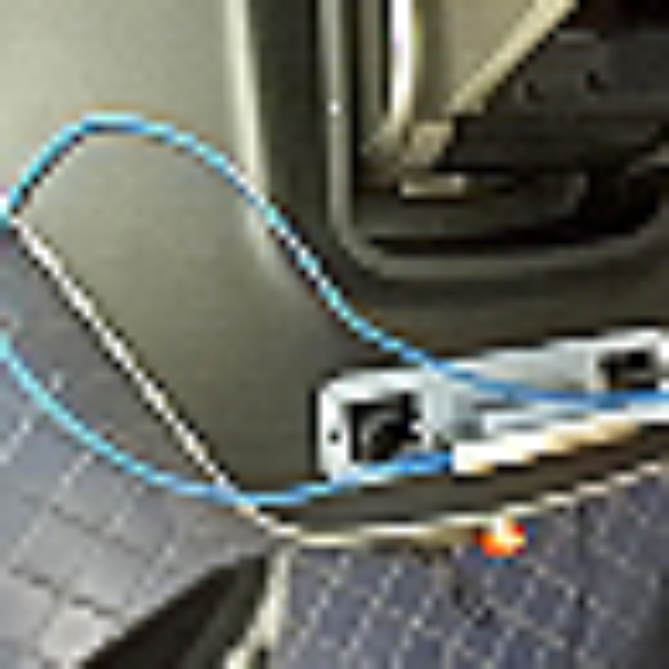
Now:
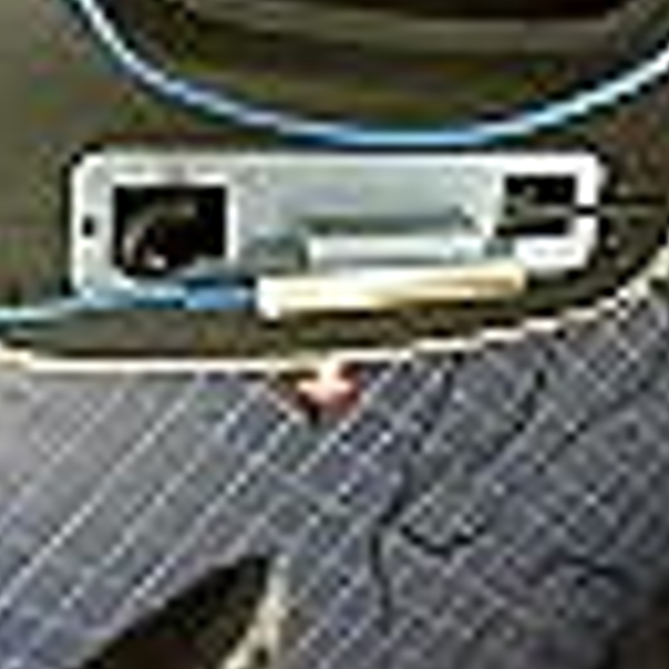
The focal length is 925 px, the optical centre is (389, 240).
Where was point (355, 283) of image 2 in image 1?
[518, 440]
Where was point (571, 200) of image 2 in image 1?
[652, 367]
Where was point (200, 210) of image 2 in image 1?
[403, 414]
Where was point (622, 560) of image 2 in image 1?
out of view
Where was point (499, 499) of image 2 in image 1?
out of view
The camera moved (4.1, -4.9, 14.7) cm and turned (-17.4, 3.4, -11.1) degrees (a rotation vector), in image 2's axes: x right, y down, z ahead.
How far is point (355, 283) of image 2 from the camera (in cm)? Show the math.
In image 1: (518, 440)
Lens distortion: small
With the camera's turn undone = (518, 440) rotated by (17.4, -3.4, 11.1) degrees = (447, 172)
Disparity in y = 172 - 283 = -111 px
Pixels from centre = 172 - 240 = -68 px
Depth = (focal length * move down - pixels from centre * move ahead) / disparity = (925 * (-4.9) - (-68) * 14.7) / (-111) = (-4532.5 - (-999.6)) / (-111) = -3532.9 / (-111) = 31.8 cm
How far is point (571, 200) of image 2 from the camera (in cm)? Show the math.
In image 1: (652, 367)
Lens distortion: small
With the camera's turn undone = (652, 367) rotated by (17.4, -3.4, 11.1) degrees = (591, 128)
Disparity in y = 128 - 200 = -72 px
Pixels from centre = 128 - 240 = -112 px
Depth = (focal length * move down - pixels from centre * move ahead) / disparity = (925 * (-4.9) - (-112) * 14.7) / (-72) = (-4532.5 - (-1646.4)) / (-72) = -2886.1 / (-72) = 40.1 cm
